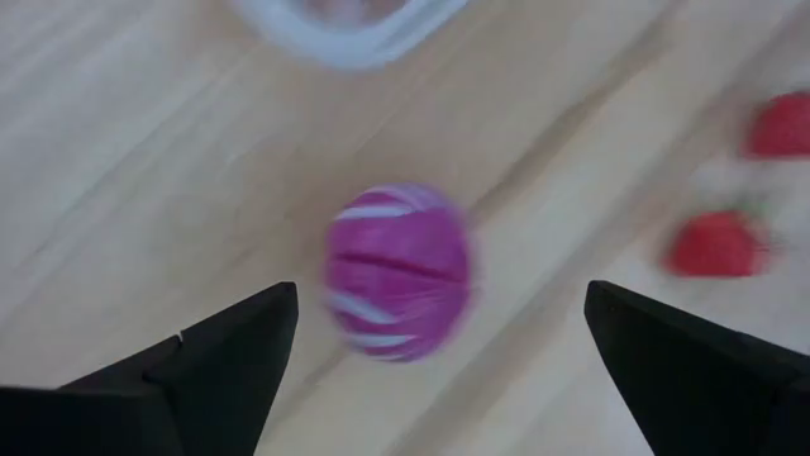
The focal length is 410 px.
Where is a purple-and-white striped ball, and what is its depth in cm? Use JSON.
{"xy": [398, 260], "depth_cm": 10.8}
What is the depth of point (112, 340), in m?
0.13
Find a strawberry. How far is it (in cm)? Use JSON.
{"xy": [718, 248], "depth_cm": 17.3}
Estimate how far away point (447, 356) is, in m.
0.17
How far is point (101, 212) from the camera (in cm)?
12.5
